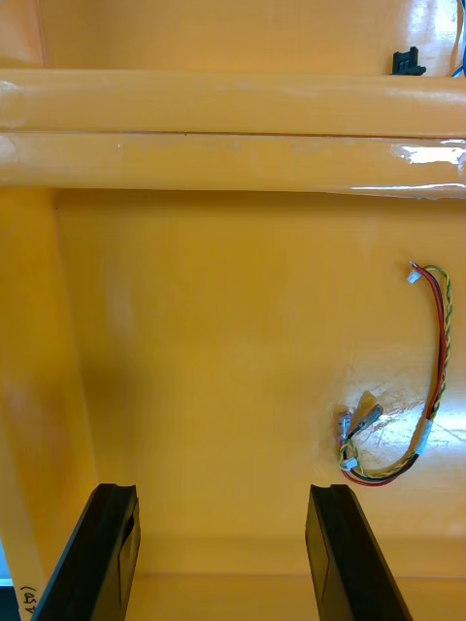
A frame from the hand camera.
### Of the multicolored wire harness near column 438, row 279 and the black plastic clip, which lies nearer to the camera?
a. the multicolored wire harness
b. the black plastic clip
b

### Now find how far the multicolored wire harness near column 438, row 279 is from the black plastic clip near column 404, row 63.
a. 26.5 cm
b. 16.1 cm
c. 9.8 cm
c

